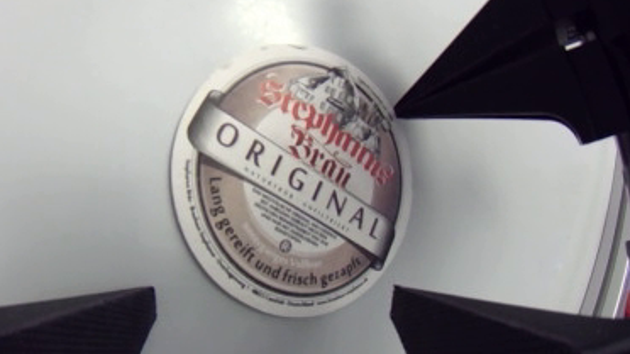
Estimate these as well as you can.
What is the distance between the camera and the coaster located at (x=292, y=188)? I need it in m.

0.135 meters

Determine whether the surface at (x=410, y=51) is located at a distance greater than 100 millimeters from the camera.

yes

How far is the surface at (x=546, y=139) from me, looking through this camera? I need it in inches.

9.9 inches

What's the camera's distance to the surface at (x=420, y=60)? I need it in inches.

7.1 inches

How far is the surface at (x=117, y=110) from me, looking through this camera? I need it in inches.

4.2 inches

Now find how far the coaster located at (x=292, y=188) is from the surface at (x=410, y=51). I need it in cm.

9.4 centimeters

